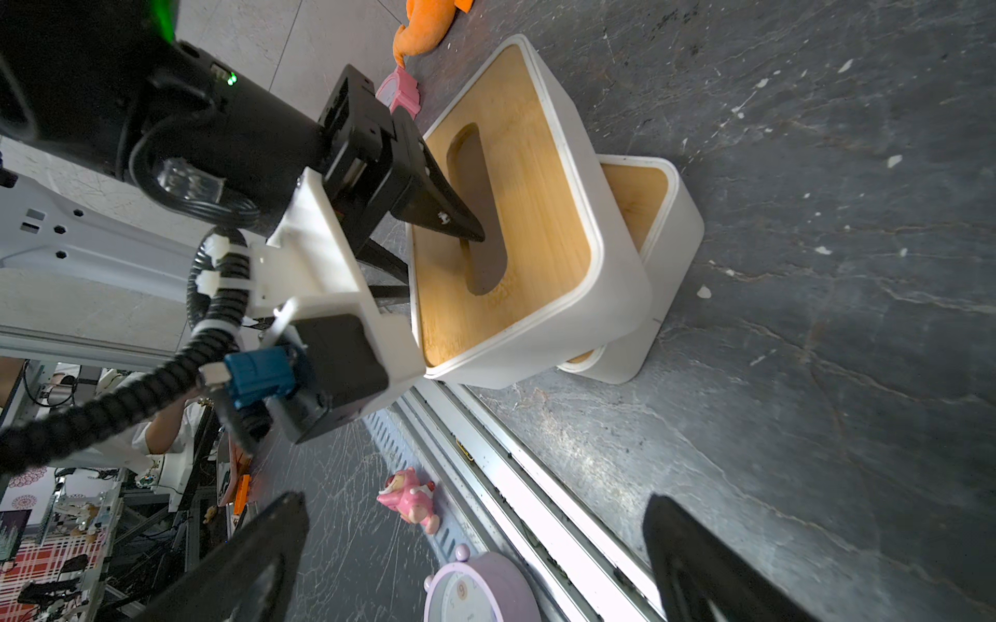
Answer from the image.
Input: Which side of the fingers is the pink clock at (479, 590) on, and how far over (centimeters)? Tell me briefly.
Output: Just about 0.2 cm to the left.
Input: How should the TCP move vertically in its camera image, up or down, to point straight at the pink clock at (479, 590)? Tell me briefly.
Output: Down, as the camera sees it.
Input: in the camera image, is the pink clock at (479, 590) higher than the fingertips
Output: No.
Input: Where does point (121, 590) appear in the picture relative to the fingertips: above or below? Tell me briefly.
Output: Point (121, 590) appears below the fingertips in the picture.
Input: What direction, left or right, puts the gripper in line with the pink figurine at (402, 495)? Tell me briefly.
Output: Left, as far as I can tell.
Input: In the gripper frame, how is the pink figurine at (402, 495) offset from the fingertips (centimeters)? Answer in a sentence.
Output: Shift 7.2 cm to the left, 19.2 cm down and 15.0 cm forward.
